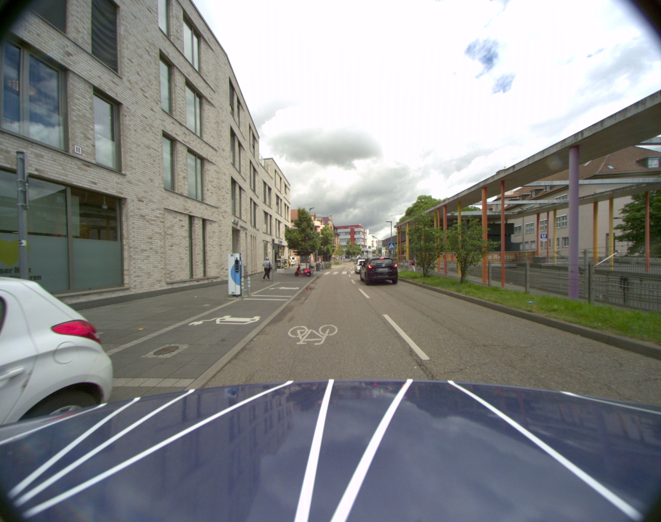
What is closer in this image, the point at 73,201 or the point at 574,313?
the point at 574,313

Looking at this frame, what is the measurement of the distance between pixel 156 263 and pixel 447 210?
21486mm

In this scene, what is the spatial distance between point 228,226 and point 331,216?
186 ft

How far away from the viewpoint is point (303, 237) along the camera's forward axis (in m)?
21.5

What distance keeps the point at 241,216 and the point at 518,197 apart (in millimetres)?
63473

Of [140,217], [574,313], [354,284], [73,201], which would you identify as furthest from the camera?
[354,284]

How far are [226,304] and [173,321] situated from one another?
245 cm

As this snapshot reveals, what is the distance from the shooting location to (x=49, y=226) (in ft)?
22.0

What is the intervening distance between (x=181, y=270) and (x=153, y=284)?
5.38 ft

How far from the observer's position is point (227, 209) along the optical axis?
1469 cm

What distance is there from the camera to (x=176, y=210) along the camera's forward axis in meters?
10.6

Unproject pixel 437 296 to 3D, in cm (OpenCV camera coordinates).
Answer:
(445, 138, 980)

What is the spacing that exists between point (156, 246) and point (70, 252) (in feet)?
9.12

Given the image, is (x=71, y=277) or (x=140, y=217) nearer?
(x=71, y=277)

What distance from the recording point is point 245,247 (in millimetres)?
18571

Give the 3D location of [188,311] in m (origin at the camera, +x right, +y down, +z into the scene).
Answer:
(-4.69, 1.56, 7.57)

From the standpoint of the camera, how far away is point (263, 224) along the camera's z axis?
2585 cm

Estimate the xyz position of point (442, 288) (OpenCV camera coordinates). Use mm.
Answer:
(5146, 1169, 10814)

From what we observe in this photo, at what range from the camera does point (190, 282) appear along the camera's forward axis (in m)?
11.7

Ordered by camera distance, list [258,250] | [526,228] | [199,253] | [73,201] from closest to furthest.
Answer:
[73,201]
[199,253]
[258,250]
[526,228]

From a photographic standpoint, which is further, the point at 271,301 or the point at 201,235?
the point at 201,235

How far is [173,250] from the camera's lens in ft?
34.6

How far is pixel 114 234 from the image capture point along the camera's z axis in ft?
27.3
